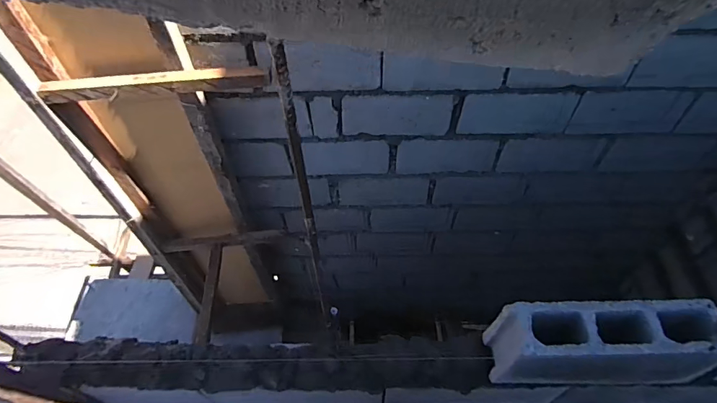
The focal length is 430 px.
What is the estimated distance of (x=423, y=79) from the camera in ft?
4.511

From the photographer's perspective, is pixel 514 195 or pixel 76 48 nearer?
pixel 76 48

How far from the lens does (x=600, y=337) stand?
0.737 m

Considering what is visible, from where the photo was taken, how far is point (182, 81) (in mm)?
1214

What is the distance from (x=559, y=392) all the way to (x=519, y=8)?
1031mm

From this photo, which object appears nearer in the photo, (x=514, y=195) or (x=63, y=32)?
(x=63, y=32)

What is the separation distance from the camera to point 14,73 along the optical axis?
1125 millimetres

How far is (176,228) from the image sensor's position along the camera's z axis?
188.3 centimetres

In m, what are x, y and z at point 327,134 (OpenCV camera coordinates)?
(-0.113, -0.254, 1.584)

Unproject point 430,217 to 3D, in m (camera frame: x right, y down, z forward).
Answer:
(0.352, 0.073, 2.052)

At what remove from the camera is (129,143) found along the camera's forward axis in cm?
146.9

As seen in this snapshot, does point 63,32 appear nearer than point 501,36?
No

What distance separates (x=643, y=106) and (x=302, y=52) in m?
1.207

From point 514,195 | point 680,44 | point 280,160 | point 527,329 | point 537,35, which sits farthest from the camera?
point 514,195

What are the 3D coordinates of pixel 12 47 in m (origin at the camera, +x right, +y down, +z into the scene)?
(-0.888, -0.397, 1.085)

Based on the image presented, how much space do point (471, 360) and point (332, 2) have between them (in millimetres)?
855

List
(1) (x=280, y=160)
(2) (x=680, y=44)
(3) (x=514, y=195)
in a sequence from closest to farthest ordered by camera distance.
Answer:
(2) (x=680, y=44) < (1) (x=280, y=160) < (3) (x=514, y=195)

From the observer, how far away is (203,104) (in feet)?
4.304

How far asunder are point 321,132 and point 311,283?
3.584ft

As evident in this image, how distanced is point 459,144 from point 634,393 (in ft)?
3.089

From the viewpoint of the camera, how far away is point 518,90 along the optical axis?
1.416 meters

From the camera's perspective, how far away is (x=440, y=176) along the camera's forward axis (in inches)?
70.11

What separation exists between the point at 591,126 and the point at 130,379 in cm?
160.5
